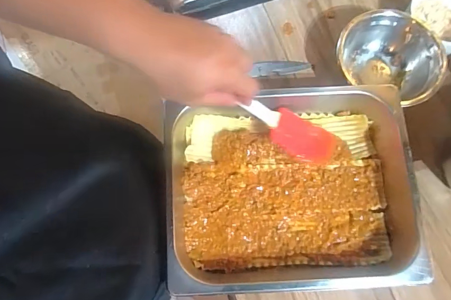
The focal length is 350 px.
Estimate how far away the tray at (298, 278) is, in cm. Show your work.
Edges: (167, 196), (419, 196)
Real span ≈ 34.4 cm
Span in the image = 419 − 167 = 252 px
Depth = focal length × real span ÷ span in the image = 350 × 34.4 ÷ 252 = 47.8 cm
